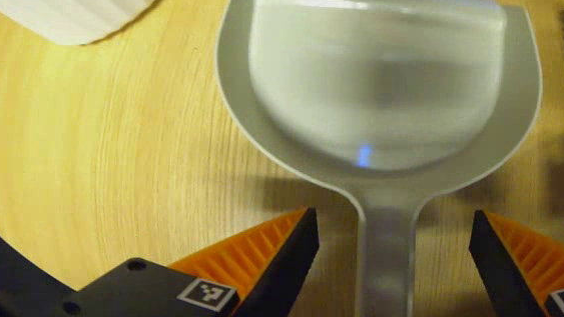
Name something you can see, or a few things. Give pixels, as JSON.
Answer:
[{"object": "desk", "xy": [81, 145]}, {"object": "pale grey dustpan", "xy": [377, 76]}]

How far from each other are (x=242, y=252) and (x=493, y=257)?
0.100 metres

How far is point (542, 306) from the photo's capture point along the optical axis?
0.065 meters

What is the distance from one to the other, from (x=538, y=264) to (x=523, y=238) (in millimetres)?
20

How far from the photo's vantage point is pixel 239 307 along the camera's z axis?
0.092m

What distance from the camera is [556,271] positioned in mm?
76

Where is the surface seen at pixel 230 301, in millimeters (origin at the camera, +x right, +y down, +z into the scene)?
(-20, 50, 91)

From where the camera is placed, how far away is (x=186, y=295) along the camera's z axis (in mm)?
91

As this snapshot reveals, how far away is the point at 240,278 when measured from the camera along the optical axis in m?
0.108

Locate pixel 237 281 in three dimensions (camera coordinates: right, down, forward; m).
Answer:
(-0.019, 0.050, 0.107)

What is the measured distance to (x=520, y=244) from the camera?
0.321ft

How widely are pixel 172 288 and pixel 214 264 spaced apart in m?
0.025

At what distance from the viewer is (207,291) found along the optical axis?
0.308 ft

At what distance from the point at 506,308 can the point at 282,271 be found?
84 mm

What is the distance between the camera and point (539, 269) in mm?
81
